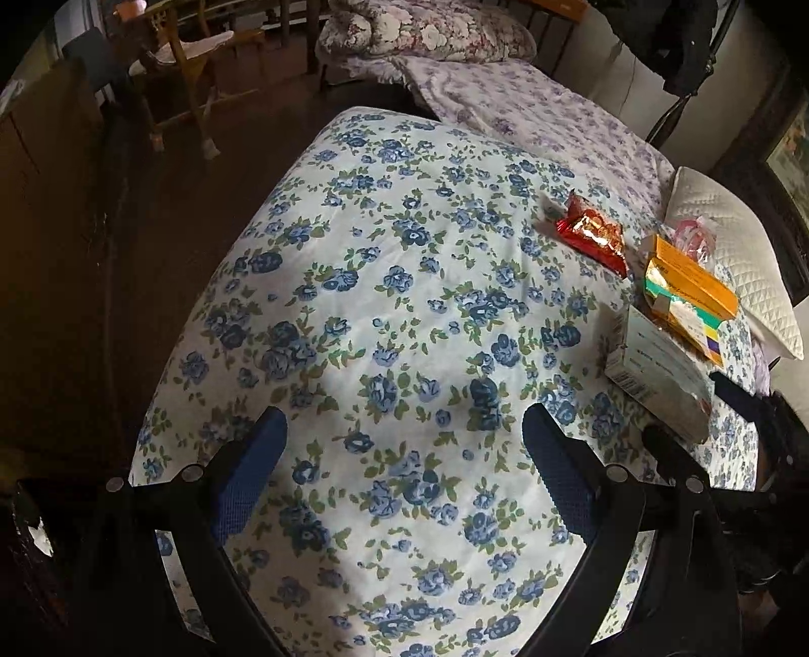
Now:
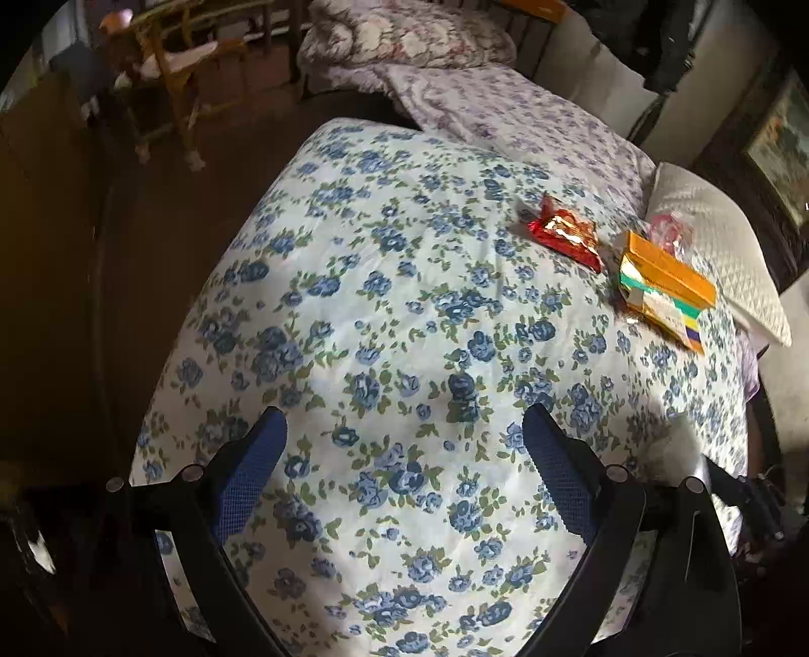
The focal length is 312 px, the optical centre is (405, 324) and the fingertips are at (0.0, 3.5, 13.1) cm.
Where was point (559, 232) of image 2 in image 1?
[587, 233]
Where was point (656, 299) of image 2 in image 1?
[679, 307]
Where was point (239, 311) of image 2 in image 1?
[249, 303]
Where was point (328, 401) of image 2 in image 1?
[342, 403]
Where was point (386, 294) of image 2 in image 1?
[407, 291]
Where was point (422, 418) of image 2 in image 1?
[441, 425]
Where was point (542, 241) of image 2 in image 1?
[569, 241]
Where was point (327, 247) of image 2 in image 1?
[345, 239]
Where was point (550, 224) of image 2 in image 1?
[578, 224]
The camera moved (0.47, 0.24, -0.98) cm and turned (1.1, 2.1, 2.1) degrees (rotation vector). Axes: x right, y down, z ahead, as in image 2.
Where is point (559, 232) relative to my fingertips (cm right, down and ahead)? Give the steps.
Same point in image 1: (587, 233)
Lens distortion: too large to triangulate
Depth: about 18.3 cm
Right of the camera: about 10.3 cm
Down from the camera: about -6.1 cm
From the fingertips = (right, down, depth) - fingertips = (10.3, -6.1, 18.3) - (0.0, 3.5, 13.1) = (10.3, -9.6, 5.2) cm
Between the fingers? no
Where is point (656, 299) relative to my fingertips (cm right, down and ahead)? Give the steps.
Same point in image 1: (679, 307)
Lens distortion: too large to triangulate
Depth: about 18.7 cm
Right of the camera: about 19.9 cm
Down from the camera: about -1.9 cm
From the fingertips = (right, down, depth) - fingertips = (19.9, -1.9, 18.7) - (0.0, 3.5, 13.1) = (19.9, -5.4, 5.6) cm
Between the fingers? no
